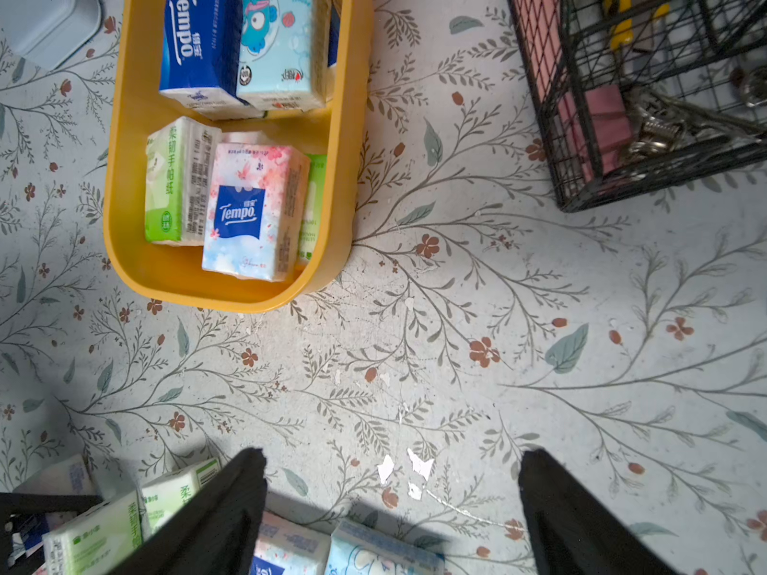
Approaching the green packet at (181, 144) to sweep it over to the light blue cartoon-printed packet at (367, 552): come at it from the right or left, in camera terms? left
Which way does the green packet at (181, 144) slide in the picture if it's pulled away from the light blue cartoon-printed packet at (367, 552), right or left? left
